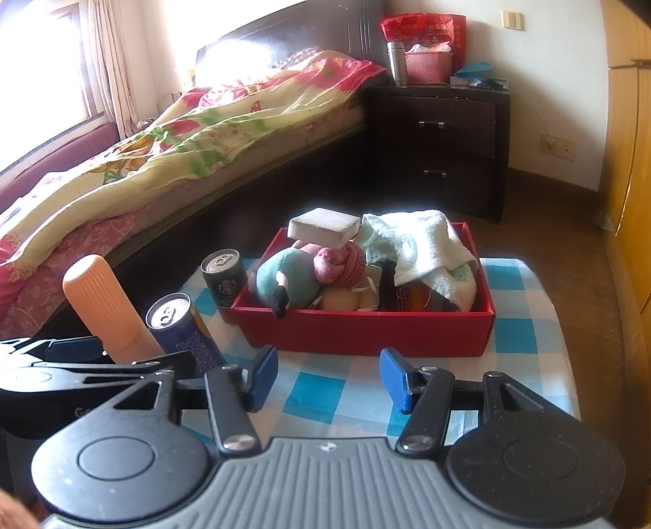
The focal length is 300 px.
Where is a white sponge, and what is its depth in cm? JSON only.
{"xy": [323, 226], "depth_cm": 30.7}
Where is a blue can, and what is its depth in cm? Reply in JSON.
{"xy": [178, 330], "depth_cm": 26.0}
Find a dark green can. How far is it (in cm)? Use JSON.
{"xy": [226, 280], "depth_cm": 35.7}
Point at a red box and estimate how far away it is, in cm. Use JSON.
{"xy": [366, 332], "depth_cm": 30.9}
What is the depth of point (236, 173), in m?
0.674
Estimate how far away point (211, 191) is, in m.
0.635
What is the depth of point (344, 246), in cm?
33.2
